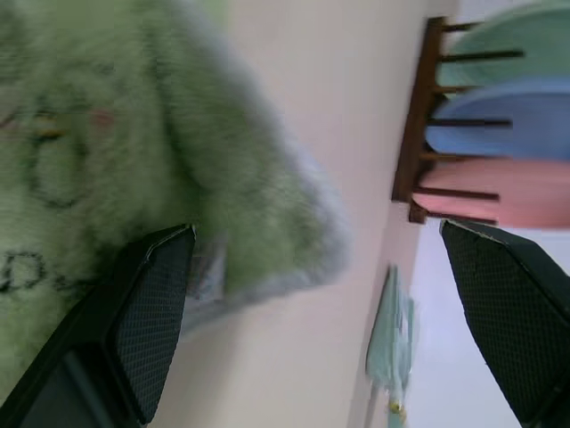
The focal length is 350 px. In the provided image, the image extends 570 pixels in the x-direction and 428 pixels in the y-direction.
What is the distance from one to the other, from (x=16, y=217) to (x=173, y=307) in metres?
0.036

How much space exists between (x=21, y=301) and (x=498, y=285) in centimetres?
9.8

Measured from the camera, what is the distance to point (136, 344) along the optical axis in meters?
0.065

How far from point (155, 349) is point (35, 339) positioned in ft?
0.078

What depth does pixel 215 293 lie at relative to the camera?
0.339 ft

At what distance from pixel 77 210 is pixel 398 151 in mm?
343

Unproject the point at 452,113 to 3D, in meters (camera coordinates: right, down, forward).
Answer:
(0.182, -0.106, 0.368)

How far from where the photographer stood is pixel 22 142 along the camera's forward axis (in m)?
0.065

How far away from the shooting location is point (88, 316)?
0.196 ft

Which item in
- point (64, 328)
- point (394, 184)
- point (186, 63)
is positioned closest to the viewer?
point (64, 328)

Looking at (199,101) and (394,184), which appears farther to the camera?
(394,184)

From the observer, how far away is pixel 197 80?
85 millimetres

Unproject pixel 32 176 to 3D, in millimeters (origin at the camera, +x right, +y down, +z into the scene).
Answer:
(-47, -7, 66)

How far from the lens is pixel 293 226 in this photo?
0.100 m

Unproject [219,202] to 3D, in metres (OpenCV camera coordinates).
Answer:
(-0.017, -0.003, 0.099)

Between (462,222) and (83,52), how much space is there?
0.100m

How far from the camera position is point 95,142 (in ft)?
0.241

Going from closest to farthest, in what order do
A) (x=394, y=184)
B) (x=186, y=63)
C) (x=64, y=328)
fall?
(x=64, y=328), (x=186, y=63), (x=394, y=184)

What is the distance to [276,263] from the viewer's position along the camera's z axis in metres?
0.103

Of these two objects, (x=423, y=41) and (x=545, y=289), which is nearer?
(x=545, y=289)

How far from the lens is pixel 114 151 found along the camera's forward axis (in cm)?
7.6

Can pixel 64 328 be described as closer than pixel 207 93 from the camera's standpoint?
Yes

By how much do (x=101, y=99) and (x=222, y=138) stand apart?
0.094ft
